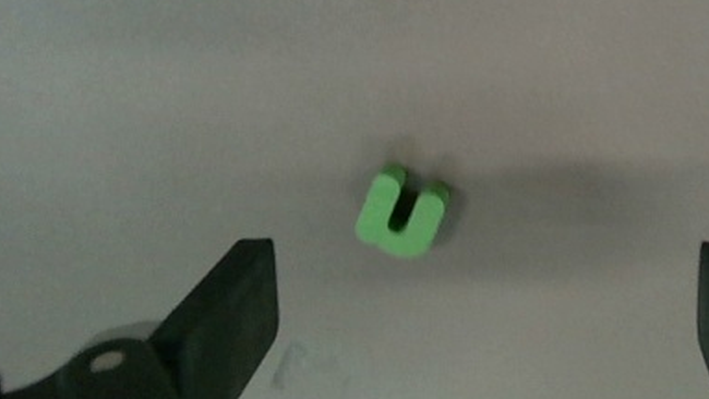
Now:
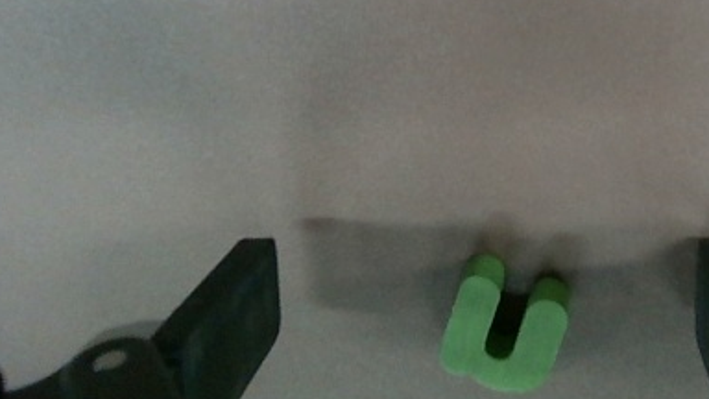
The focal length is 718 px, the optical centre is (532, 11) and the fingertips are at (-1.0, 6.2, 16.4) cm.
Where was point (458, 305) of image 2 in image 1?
[370, 195]
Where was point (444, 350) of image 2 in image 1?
[358, 225]
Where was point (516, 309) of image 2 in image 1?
[410, 199]
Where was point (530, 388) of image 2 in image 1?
[417, 254]
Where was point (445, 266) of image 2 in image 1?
[364, 168]
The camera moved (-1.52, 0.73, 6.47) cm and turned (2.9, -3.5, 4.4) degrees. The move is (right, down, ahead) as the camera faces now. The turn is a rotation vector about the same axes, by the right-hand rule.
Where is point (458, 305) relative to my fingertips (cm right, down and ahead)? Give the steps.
Same point in image 1: (370, 195)
Lens distortion: small
With the camera's turn undone = (370, 195) rotated by (-2.9, 3.5, -4.4) degrees = (429, 242)
Parallax in y = 242 - 305 = -63 px
Pixels from centre = 242 - 11 = 231 px
Depth = (focal length × move down - pixels from centre × move ahead) / parallax = (718 × 0.73 - 231 × 6.47) / (-63) = (524.14 - 1494.57) / (-63) = -970.43 / (-63) = 15.4 cm
Right of the camera = (x - centre x) × depth / focal length = (458 - 532) × 15.4 / 718 = -1.6 cm
Down from the camera = (y - centre y) × depth / focal length = (305 - 11) × 15.4 / 718 = 6.3 cm
Offset = (right, down, depth) - fingertips = (-1.6, 6.3, 15.4) - (-1.0, 6.2, 16.4) = (-0.6, 0.1, -1.0) cm
If I closed now, would that point be between the fingertips? yes
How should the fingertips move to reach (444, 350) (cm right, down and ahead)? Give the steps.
Same point in image 1: (358, 225)
Lens distortion: small
With the camera's turn undone = (358, 225) rotated by (-2.9, 3.5, -4.4) degrees = (420, 273)
Parallax in y = 273 - 350 = -77 px
Pixels from centre = 273 - 11 = 262 px
Depth = (focal length × move down - pixels from centre × move ahead) / parallax = (718 × 0.73 - 262 × 6.47) / (-77) = (524.14 - 1695.14) / (-77) = -1171 / (-77) = 15.2 cm
Right of the camera = (x - centre x) × depth / focal length = (444 - 532) × 15.2 / 718 = -1.9 cm
Down from the camera = (y - centre y) × depth / focal length = (350 - 11) × 15.2 / 718 = 7.2 cm
Offset = (right, down, depth) - fingertips = (-1.9, 7.2, 15.2) - (-1.0, 6.2, 16.4) = (-0.9, 1.0, -1.2) cm
If I closed now, would that point be between the fingertips? yes
